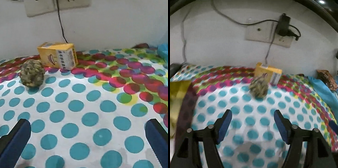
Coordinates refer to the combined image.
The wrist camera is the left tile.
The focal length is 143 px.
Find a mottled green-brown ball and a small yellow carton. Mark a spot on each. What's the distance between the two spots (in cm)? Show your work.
Mottled green-brown ball: pixel (32, 74), depth: about 24.8 cm
Small yellow carton: pixel (58, 57), depth: about 29.7 cm
Gap across the image: about 5.3 cm
Depth gap = 29.7 - 24.8 = 4.9 cm
Straight-line distance = sqrt(gap across the image^2 + depth gap^2) = sqrt(5.3^2 + 4.9^2) = 7.2 cm
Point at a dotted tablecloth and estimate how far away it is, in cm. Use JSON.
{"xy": [88, 119], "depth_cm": 19.5}
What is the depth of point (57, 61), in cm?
30.4
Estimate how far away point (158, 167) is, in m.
0.121
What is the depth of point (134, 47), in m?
0.350
